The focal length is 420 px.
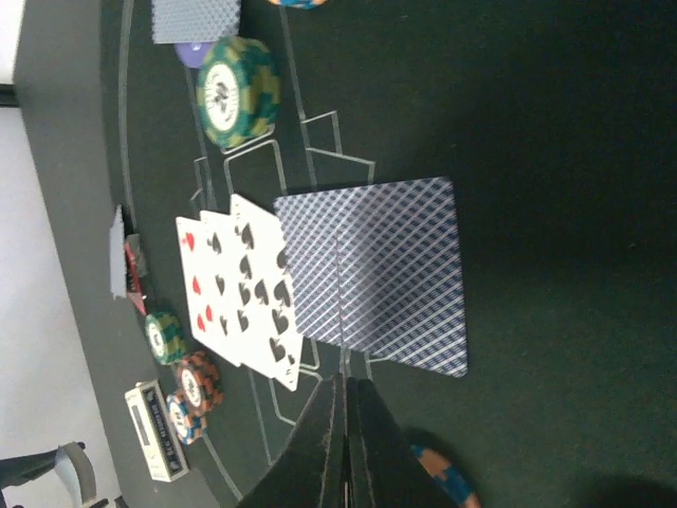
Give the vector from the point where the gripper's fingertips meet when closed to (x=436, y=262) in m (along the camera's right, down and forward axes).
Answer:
(0.029, -0.031, 0.033)

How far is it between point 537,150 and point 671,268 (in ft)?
0.124

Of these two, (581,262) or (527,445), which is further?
(527,445)

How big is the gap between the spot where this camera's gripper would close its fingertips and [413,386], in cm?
5.9

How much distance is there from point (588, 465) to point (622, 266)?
0.054 meters

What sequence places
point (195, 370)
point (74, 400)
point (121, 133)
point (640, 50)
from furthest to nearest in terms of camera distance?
point (74, 400), point (121, 133), point (195, 370), point (640, 50)

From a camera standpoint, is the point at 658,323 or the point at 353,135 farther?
the point at 353,135

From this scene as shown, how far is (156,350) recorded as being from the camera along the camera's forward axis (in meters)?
0.319

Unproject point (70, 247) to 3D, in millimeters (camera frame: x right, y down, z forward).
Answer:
(-365, -11, 567)

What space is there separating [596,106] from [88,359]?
73.9cm

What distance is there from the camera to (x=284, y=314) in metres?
0.196

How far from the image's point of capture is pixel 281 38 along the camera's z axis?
0.521 ft

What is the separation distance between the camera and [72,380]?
718 mm

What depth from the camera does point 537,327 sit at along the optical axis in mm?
109

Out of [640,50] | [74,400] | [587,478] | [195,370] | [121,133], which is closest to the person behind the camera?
[640,50]

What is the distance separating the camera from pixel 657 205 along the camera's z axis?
8.5cm

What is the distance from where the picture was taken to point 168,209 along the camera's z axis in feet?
0.908

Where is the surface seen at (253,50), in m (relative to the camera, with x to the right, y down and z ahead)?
(-0.031, -0.079, 0.159)

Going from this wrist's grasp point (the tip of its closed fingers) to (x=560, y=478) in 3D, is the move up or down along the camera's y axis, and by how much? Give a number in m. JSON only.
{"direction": "down", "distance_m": 0.028}

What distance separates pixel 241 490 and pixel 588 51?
31.1cm

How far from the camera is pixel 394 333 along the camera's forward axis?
14.8cm

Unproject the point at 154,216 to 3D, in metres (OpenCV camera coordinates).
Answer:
(-0.130, -0.028, 0.298)

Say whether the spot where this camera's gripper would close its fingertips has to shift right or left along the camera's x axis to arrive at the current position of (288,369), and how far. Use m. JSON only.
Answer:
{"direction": "left", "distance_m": 0.026}

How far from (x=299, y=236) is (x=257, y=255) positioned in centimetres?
3.6

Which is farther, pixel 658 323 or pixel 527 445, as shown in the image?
pixel 527 445

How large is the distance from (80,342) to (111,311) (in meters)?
0.266

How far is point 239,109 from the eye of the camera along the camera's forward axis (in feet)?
0.527
